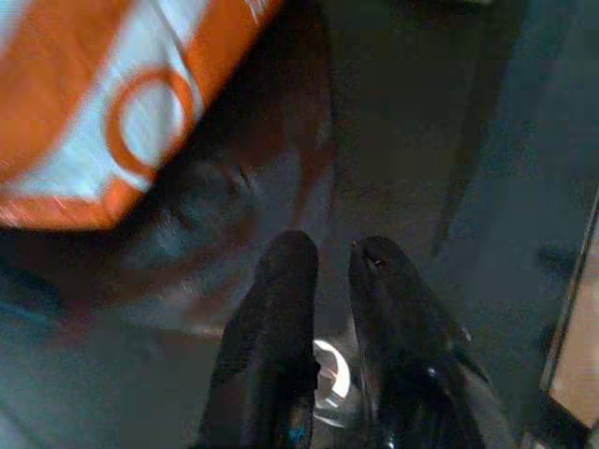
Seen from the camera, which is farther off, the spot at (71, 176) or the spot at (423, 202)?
spot at (423, 202)
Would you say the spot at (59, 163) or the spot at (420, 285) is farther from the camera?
spot at (59, 163)
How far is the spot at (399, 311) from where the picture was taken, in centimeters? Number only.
6.7
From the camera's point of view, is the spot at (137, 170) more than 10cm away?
yes
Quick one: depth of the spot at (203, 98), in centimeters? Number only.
20.8
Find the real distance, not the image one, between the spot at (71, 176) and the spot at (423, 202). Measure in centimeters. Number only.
18.3
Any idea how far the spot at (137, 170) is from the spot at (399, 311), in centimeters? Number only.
17.0
